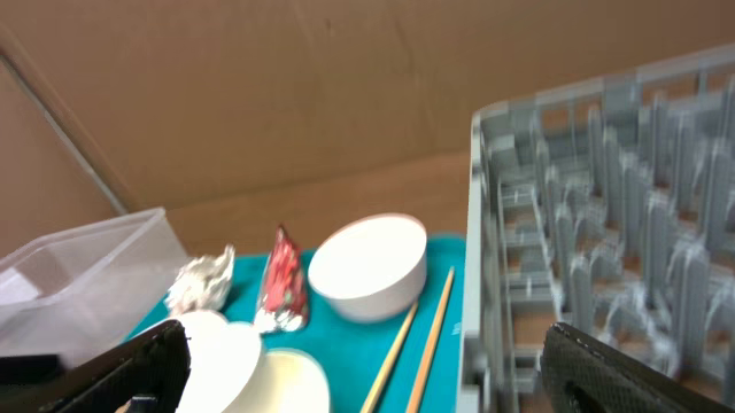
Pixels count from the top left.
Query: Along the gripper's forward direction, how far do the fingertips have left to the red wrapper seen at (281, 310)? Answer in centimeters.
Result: Roughly 21.3 cm
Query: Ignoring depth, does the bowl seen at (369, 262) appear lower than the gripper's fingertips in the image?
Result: No
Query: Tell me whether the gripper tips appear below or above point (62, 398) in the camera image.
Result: Above
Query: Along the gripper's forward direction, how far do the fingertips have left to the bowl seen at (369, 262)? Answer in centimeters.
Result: Roughly 25.9 cm
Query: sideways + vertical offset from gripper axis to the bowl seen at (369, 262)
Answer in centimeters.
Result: Right: 0.4 cm; down: 14.5 cm
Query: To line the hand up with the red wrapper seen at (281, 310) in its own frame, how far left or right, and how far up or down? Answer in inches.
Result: Left: 3.2 in; down: 6.7 in
